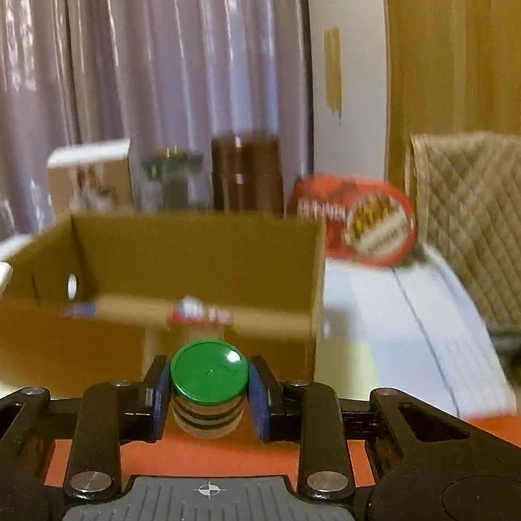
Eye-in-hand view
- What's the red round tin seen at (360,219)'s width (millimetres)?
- 126 millimetres
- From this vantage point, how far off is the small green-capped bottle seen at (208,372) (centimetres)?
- 11.8 centimetres
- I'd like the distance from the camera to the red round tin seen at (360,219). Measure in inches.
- 22.5 inches
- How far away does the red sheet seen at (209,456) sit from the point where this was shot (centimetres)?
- 32.3 centimetres
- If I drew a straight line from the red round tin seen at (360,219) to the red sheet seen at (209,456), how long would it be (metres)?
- 0.411 metres
